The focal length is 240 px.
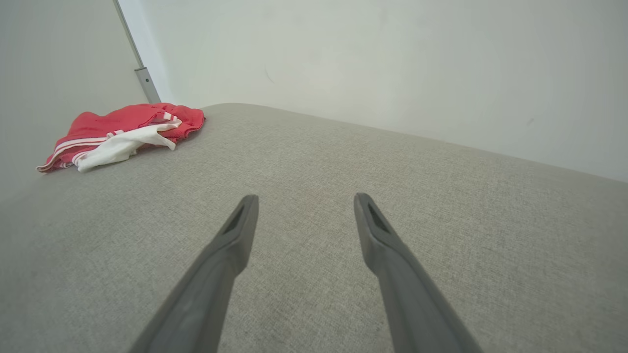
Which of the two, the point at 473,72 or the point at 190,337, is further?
the point at 473,72

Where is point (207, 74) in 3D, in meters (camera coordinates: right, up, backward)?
(-0.336, 0.320, -0.755)

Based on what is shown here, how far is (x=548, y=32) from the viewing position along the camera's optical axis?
11.69 inches

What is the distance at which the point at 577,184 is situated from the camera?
0.697ft

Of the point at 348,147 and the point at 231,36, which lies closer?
the point at 348,147

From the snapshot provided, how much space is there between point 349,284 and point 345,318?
0.062 feet

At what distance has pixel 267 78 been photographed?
619mm

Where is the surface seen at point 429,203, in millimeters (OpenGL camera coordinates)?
(92, -22, -192)

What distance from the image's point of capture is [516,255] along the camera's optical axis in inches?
5.83

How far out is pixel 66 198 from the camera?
10.14 inches

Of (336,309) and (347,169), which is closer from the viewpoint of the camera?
(336,309)

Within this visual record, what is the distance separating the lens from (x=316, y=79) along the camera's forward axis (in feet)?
1.77

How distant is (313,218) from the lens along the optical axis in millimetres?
185

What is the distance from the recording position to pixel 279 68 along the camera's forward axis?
58.1 centimetres

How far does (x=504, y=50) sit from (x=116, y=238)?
51.2 cm

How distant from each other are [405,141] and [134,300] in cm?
30.4

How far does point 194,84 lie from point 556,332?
0.97m
